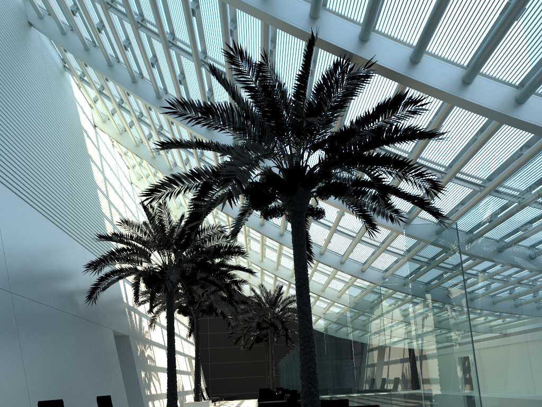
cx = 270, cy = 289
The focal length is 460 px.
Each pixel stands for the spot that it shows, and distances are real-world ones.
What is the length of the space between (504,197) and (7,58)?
43.8ft

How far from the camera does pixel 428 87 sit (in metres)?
7.94

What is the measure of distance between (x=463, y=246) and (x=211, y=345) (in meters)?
34.4

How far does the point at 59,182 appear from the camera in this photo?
13.7 m

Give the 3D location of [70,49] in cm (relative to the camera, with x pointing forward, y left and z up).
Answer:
(1471, 638, 765)

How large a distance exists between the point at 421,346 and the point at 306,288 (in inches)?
144

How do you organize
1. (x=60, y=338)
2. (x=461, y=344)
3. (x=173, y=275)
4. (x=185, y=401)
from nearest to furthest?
1. (x=461, y=344)
2. (x=60, y=338)
3. (x=173, y=275)
4. (x=185, y=401)

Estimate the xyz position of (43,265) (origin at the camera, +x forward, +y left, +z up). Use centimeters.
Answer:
(1084, 534, 57)

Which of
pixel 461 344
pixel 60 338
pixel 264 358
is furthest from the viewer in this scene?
pixel 264 358

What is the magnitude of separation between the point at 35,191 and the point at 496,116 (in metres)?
10.5

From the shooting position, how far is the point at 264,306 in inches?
1037

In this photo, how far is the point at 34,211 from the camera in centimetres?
1115

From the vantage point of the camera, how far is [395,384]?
21.6ft

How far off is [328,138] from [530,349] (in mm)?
5556

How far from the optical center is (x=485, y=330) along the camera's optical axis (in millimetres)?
3931

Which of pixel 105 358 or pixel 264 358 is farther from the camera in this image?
pixel 264 358

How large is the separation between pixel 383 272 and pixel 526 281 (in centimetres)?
1688

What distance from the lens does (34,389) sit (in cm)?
882

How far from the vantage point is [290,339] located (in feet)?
115

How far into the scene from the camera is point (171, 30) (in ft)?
37.4

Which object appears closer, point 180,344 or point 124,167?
point 124,167

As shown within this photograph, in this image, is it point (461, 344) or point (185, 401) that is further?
point (185, 401)

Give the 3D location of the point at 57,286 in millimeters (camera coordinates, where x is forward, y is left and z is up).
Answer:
(11344, 5250, 75)
